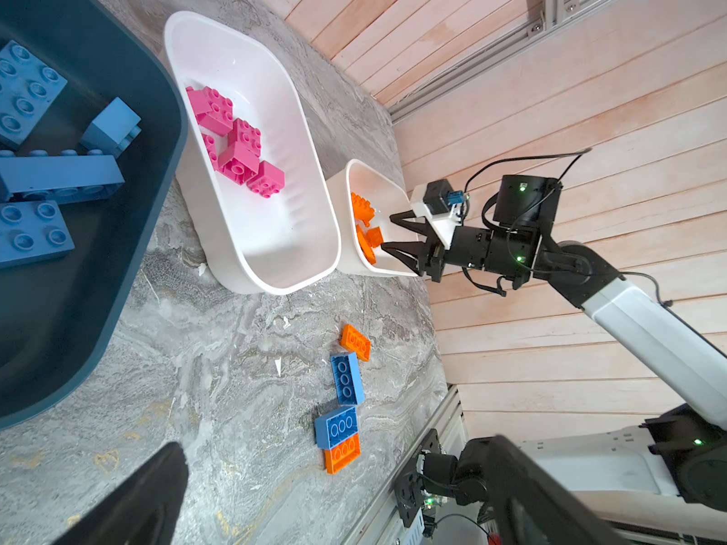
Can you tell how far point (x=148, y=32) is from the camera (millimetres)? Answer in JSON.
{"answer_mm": 285}

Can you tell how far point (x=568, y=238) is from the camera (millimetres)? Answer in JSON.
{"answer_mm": 732}

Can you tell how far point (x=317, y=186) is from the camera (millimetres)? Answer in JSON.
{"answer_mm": 376}

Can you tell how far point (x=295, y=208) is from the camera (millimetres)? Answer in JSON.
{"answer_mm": 393}

